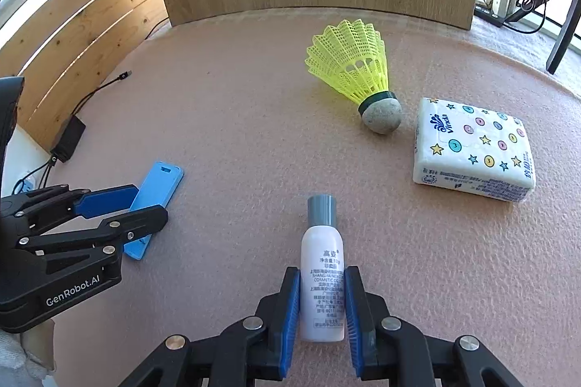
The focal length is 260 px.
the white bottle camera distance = 109 mm
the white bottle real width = 21 mm
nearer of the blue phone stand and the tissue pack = the tissue pack
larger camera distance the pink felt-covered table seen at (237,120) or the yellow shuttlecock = the pink felt-covered table
